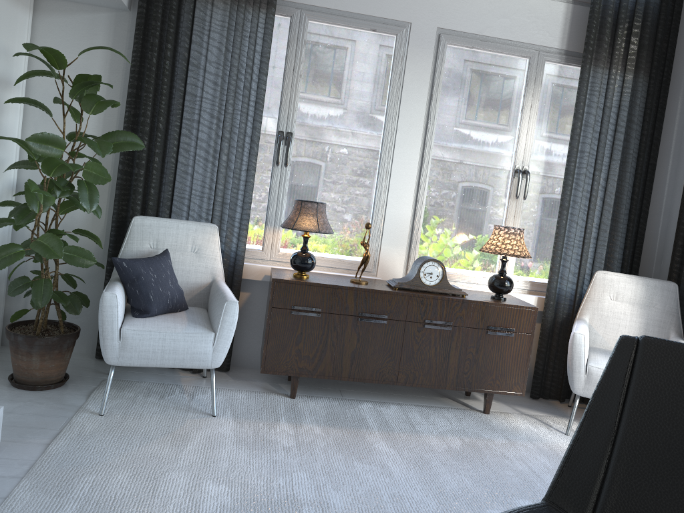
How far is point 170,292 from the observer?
2769mm

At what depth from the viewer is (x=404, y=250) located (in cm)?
349

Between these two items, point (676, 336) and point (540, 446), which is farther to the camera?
point (676, 336)

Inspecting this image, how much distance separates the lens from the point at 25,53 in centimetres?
249

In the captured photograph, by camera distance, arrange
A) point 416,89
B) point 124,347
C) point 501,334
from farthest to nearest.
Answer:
1. point 416,89
2. point 501,334
3. point 124,347

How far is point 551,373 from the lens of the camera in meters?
3.53

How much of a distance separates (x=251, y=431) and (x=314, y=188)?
1433 mm

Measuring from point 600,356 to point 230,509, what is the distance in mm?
2112

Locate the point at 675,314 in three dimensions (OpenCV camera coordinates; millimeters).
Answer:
(1841, 450, 3265)

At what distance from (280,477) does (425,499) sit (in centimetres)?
53

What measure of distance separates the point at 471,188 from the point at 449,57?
0.78 meters

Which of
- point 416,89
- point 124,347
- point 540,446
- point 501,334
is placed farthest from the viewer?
point 416,89

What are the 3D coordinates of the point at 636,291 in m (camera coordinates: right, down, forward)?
(1.66, 0.33, 3.33)

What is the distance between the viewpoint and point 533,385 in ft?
11.6

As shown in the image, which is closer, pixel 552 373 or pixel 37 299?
pixel 37 299

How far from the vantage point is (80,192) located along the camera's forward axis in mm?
2557

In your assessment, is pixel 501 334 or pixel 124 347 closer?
pixel 124 347

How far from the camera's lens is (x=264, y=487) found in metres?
2.07

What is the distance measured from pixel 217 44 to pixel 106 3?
0.60 meters

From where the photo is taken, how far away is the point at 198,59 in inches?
124

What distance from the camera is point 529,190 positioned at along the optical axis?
359 cm

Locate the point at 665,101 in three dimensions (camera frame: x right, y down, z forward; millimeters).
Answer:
(1930, -781, 3530)

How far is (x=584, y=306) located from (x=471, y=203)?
88cm
